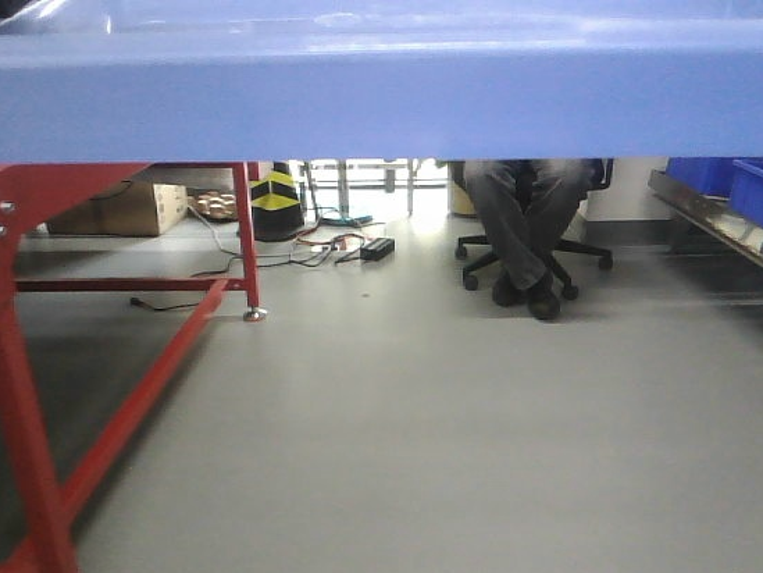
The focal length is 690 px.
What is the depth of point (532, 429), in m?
1.749
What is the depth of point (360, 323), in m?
2.383
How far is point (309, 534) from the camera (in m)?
1.421
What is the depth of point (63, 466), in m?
1.070
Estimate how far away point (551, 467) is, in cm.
159.8
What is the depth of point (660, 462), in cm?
160.3
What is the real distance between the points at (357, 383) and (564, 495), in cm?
69.1
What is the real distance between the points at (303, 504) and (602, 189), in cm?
207.2
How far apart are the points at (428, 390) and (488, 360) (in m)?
0.228
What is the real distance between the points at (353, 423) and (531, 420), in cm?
46.3
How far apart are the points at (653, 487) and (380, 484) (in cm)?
60.1
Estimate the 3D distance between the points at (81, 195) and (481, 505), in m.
0.980
